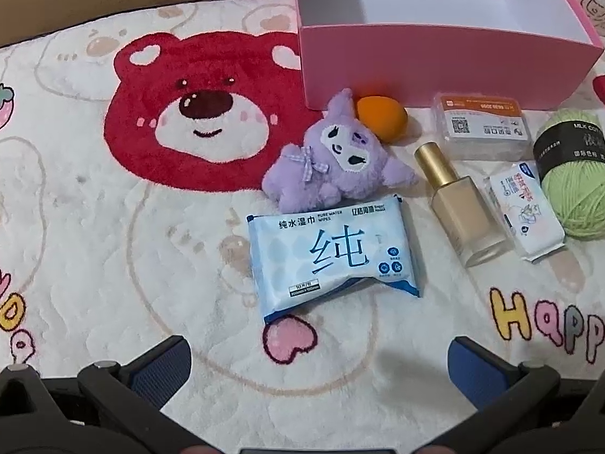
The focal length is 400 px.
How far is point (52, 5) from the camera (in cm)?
39.1
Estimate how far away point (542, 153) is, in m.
0.312
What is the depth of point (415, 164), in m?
0.350
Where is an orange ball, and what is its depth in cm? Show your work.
Pixel: (381, 116)
Opposite edges: (365, 96), (404, 137)
Size in pixels = √((404 − 365)² + (137 − 96)²) = 57 px
Real size ≈ 5.1 cm
Depth = focal length × real size / size in pixels = 400 × 5.1 / 57 = 35.8 cm
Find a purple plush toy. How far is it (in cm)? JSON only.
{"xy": [339, 156], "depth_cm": 31.1}
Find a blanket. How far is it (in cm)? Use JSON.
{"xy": [59, 215], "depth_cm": 32.6}
